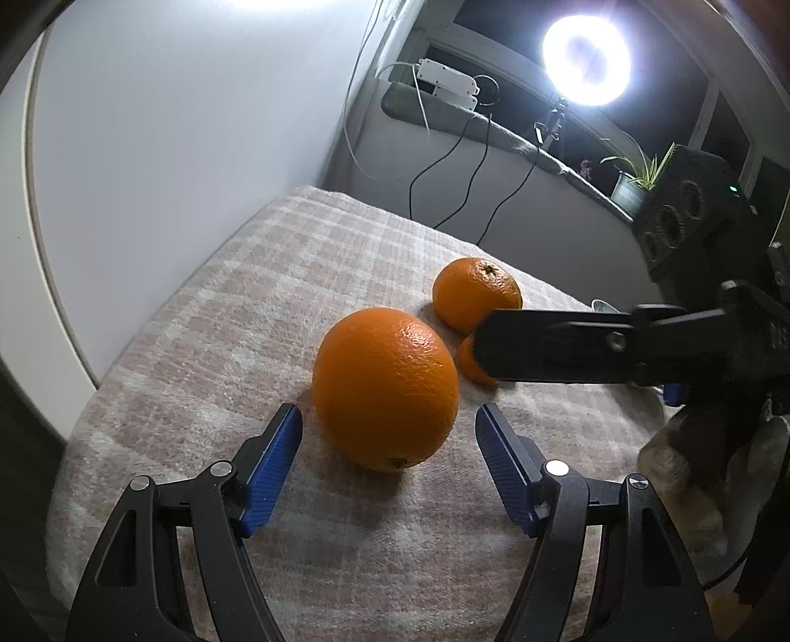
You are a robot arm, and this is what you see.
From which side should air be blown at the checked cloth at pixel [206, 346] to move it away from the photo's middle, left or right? Right.
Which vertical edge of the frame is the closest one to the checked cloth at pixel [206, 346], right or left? Left.
